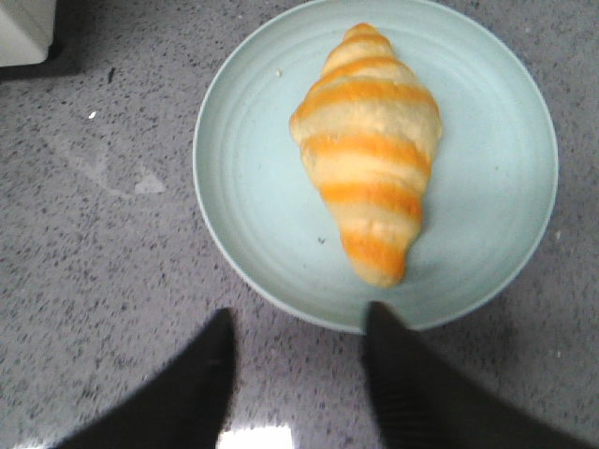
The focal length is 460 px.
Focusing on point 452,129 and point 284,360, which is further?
point 452,129

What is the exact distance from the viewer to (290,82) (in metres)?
0.294

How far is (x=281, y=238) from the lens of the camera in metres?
0.268

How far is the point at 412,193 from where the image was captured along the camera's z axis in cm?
24.2

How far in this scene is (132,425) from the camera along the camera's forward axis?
0.067 metres

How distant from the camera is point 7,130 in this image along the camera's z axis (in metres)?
0.297

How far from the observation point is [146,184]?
28.4 centimetres

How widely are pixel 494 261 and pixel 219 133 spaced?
0.566ft

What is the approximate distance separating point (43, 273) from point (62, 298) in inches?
0.77

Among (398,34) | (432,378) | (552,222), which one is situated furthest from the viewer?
(398,34)

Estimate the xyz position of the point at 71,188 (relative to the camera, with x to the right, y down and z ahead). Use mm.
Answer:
(-143, -16, 285)

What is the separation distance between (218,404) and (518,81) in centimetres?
25.4

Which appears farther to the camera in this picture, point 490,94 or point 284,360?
point 490,94

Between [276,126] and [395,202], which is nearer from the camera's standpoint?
[395,202]

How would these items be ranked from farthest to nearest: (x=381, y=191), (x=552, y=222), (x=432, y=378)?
1. (x=552, y=222)
2. (x=381, y=191)
3. (x=432, y=378)

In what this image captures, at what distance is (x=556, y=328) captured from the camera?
253 mm

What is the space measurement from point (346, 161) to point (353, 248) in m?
0.046

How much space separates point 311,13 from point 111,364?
23.8cm

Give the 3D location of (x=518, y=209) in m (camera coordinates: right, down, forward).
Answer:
(0.121, -0.003, 0.259)

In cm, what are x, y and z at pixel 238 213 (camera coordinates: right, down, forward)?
(-3.8, -0.1, 26.7)

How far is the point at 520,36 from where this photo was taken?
30.7cm

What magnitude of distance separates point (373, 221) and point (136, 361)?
0.497 feet

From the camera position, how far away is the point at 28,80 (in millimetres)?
308
